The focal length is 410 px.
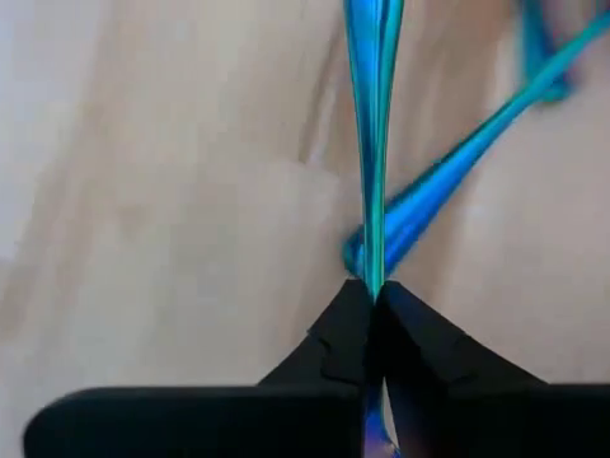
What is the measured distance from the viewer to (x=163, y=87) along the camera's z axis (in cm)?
14.2

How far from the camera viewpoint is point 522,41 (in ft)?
0.465

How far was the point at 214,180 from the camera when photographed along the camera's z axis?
138mm

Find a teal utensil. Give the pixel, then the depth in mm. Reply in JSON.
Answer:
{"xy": [372, 152], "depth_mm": 112}

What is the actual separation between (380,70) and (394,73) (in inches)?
1.07

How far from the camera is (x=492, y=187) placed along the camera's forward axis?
0.135 meters

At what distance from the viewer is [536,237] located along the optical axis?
0.133m

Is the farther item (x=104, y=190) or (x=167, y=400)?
(x=104, y=190)

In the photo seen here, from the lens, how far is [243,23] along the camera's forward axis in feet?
0.474

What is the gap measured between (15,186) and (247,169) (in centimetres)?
7.4

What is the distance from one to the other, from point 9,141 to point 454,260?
0.493 feet

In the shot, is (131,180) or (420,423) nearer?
(420,423)

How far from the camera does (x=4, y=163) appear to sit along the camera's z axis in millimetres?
140

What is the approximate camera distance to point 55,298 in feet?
0.439

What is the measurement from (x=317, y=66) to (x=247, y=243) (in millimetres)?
65

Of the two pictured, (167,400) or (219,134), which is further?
(219,134)

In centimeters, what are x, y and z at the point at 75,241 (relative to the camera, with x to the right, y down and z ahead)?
(-7.2, 0.4, 13.6)

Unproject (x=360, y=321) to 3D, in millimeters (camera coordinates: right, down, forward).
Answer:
(11, 18, 79)
